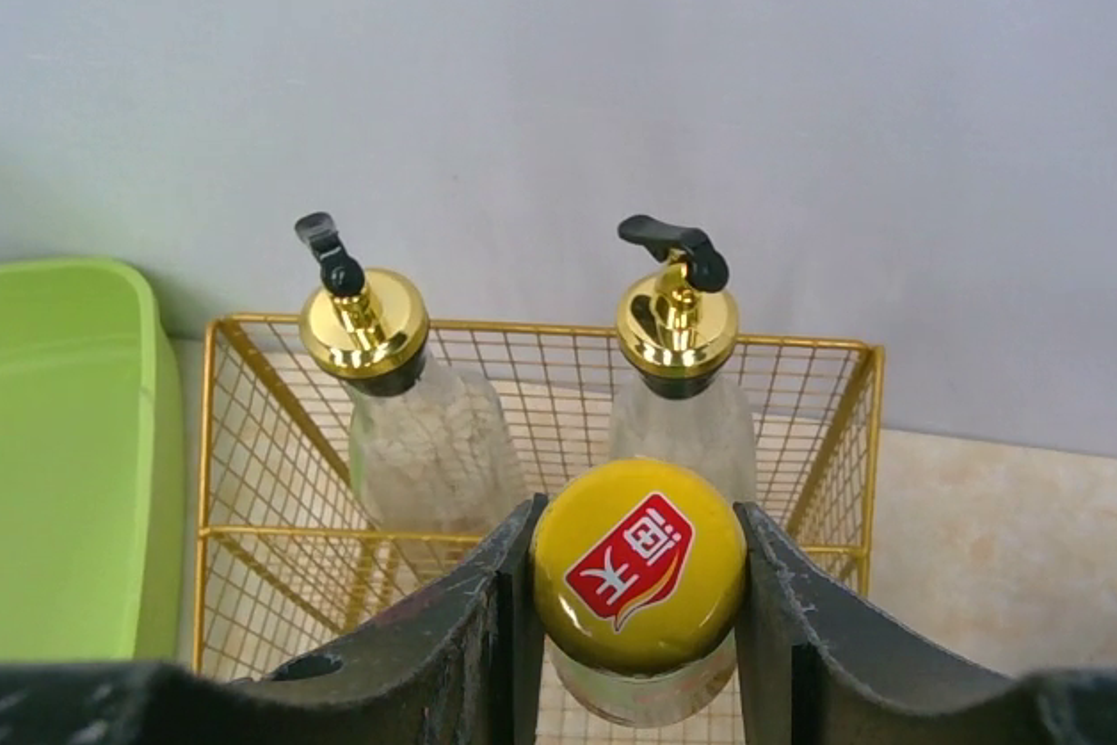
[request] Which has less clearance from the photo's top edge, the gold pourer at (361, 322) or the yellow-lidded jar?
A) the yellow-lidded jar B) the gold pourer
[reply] B)
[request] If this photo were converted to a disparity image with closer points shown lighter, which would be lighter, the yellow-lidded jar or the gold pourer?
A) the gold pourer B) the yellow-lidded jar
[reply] B)
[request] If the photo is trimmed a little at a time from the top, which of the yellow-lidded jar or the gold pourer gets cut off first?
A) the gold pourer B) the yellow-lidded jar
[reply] A)
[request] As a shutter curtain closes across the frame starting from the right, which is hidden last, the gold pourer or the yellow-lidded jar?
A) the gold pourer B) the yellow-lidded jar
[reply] A)
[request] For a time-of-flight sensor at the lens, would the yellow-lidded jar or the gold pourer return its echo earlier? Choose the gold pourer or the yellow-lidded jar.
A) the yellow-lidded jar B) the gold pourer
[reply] A)
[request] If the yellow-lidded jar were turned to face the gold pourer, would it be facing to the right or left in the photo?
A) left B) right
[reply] A)
